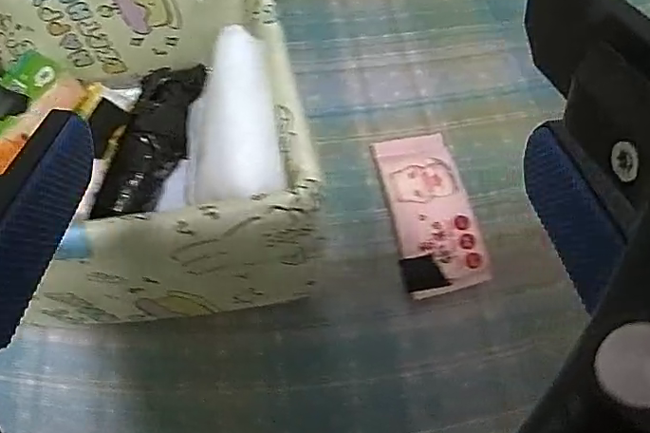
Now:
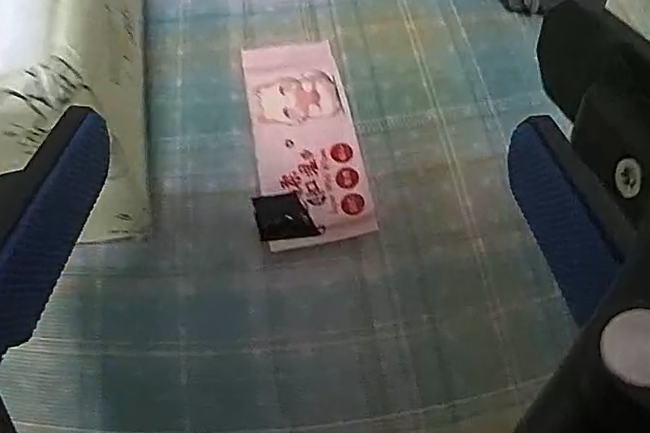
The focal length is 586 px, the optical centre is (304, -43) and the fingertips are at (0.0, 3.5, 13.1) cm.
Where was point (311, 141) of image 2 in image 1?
[438, 215]
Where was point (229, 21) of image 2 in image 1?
[355, 117]
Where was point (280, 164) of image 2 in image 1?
[417, 234]
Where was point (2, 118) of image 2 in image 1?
[265, 225]
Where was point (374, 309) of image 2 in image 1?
[492, 337]
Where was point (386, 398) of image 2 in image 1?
[504, 400]
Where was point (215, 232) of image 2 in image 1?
[370, 288]
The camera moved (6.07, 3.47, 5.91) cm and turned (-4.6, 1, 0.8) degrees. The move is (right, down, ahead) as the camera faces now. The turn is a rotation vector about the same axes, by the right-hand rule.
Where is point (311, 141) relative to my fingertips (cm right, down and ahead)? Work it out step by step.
Same point in image 1: (438, 215)
Lens distortion: too large to triangulate
Depth ~ 21.7 cm
Right of the camera ~ 0.3 cm
Down from the camera ~ 7.1 cm
Offset = (right, down, depth) - fingertips = (0.3, 7.1, 21.7) - (0.0, 3.5, 13.1) = (0.3, 3.6, 8.6) cm
Between the fingers? no
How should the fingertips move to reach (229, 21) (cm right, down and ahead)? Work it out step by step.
Same point in image 1: (355, 117)
Lens distortion: small
Corrected for the turn = (355, 117) rotated by (4.6, -1, -0.8) degrees = (346, 67)
Shift in x = 346 - 229 = 117 px
Pixels from centre = 346 - 304 = 42 px
Depth = (focal length * move right - pixels from centre * move ahead) / shift = (586 * 6.07 - 42 * 5.91) / 117 = (3557.02 - 248.22) / 117 = 3308.8 / 117 = 28.3 cm
Right of the camera = (x - centre x) * depth / focal length = (229 - 304) * 28.3 / 586 = -3.6 cm
Down from the camera = (y - centre y) * depth / focal length = (21 - (-43)) * 28.3 / 586 = 3.1 cm
Offset = (right, down, depth) - fingertips = (-3.6, 3.1, 28.3) - (0.0, 3.5, 13.1) = (-3.6, -0.4, 15.2) cm
Between the fingers? no
